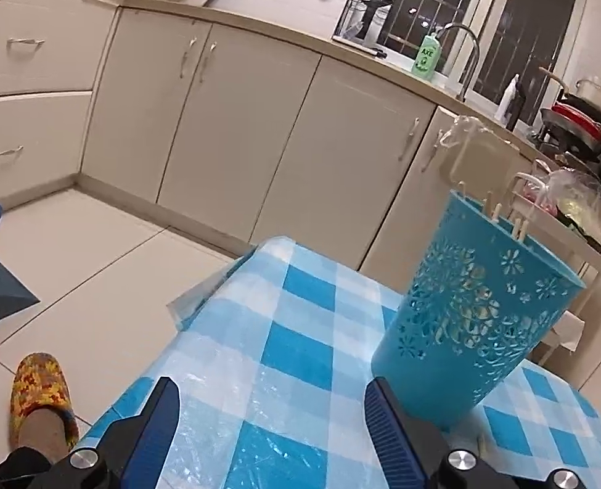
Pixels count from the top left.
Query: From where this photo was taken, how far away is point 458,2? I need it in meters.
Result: about 1.45 meters
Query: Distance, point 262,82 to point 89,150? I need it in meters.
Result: about 0.71 meters
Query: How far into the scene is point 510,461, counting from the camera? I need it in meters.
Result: about 0.26 meters
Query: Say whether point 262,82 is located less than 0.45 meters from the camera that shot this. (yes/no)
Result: no
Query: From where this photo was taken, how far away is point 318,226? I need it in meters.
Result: about 1.23 meters
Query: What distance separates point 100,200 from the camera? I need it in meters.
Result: about 1.31 meters
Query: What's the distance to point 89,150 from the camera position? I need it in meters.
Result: about 1.26 meters
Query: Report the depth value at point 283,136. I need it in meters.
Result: about 1.15 meters
